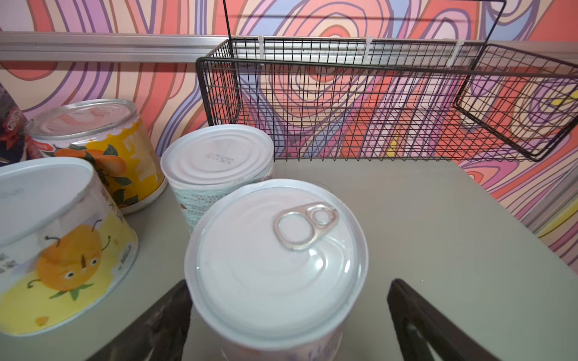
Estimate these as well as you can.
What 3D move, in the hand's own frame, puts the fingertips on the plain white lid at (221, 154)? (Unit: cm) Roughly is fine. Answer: 5 to the left, then 4 up, then 7 forward
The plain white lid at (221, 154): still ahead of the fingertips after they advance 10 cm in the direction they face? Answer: No.
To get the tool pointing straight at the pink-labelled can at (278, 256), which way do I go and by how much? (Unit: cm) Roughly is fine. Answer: 0 to the left, then 2 up
